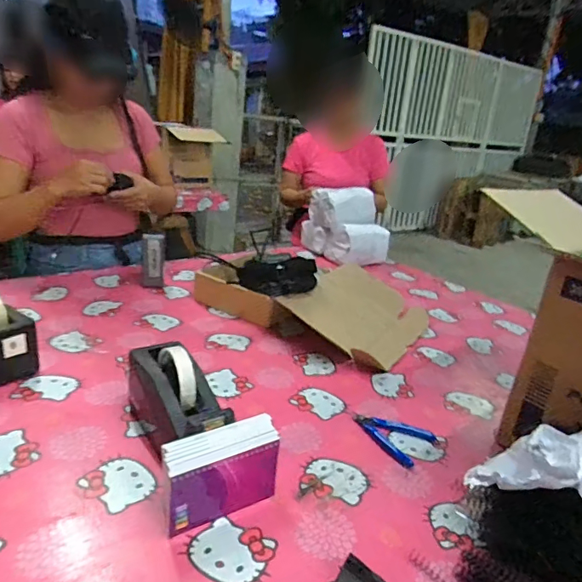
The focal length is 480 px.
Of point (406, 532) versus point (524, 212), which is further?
point (524, 212)

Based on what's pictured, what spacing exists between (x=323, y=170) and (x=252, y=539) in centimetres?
160.3

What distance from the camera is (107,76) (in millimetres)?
1044

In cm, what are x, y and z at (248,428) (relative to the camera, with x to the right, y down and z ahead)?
(-4.9, 15.9, 55.2)

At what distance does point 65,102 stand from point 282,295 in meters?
0.642

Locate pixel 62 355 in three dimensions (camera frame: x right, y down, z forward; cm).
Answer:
(-38.6, 10.8, 80.5)

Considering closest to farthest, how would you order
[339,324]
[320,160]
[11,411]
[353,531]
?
[353,531], [11,411], [339,324], [320,160]

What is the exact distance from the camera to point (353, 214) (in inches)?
55.37

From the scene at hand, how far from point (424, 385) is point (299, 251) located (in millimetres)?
873

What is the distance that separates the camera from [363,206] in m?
1.409

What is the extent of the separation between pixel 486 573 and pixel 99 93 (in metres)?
1.119

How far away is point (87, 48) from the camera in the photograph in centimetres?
98.7

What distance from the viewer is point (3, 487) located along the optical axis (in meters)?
0.533

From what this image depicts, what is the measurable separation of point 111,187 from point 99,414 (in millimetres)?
613

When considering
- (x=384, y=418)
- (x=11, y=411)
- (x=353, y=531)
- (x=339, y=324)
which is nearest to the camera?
(x=353, y=531)

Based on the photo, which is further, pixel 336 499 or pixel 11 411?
pixel 11 411

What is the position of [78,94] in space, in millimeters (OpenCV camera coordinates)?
(-465, -432, 1044)

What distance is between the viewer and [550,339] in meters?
0.632

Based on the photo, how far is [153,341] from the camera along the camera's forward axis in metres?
0.896

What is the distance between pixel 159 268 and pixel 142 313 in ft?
0.471

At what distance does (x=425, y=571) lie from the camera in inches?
19.40

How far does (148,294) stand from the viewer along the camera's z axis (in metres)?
1.086

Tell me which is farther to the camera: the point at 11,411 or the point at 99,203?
the point at 99,203
